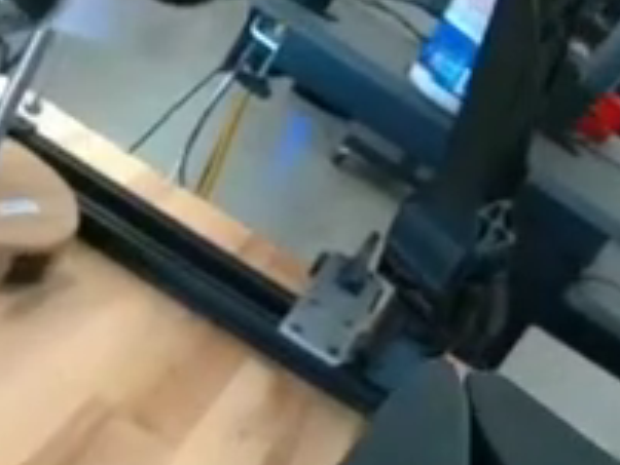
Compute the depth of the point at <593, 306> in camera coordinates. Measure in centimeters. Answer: About 97.0 cm
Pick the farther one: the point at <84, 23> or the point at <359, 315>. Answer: The point at <359, 315>
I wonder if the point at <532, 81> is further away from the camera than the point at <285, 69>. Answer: No
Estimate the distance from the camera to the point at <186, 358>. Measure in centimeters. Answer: About 63.3 cm
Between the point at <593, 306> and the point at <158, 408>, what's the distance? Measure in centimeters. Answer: About 54.0 cm
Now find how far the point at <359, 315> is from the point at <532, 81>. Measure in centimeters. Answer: About 24.3 cm
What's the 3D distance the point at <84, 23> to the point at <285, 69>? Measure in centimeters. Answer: About 50.2 cm
